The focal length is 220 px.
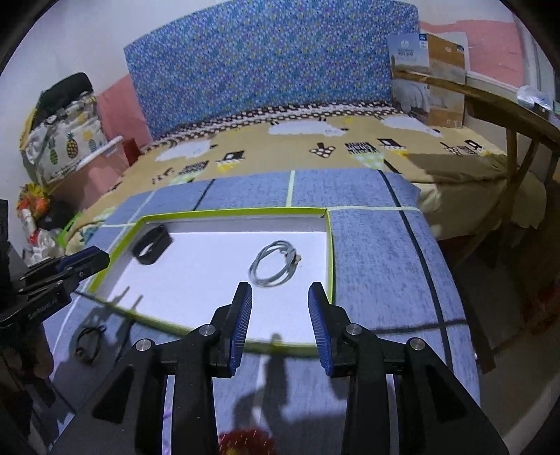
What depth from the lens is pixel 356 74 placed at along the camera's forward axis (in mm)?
984

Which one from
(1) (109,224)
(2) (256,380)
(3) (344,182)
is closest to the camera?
(2) (256,380)

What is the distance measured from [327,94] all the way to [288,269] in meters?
1.293

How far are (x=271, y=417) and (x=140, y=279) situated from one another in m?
0.222

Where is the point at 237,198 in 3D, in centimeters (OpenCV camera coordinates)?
(-6.6, -5.8, 33.4)

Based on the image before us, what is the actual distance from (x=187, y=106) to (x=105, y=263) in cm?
137.5

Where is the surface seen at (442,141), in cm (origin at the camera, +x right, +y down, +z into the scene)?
(67.2, -38.2, 62.7)

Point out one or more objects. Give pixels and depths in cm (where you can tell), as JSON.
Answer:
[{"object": "wooden table", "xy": [508, 105]}, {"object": "blue checked table", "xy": [378, 252], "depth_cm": 21.3}, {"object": "dark cord necklace", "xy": [89, 341]}, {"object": "black wristband", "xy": [152, 247], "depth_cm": 25.2}]

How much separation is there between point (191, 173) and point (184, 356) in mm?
664

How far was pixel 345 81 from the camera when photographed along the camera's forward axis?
1.027 meters

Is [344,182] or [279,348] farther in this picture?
[344,182]

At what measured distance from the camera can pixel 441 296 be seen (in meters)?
0.158

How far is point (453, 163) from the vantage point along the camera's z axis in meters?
0.465

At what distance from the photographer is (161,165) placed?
783mm

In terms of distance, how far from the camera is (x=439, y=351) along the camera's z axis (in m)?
0.122

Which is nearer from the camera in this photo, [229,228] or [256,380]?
[256,380]

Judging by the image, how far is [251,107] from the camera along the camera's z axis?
1.175 metres

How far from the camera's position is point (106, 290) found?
0.698ft
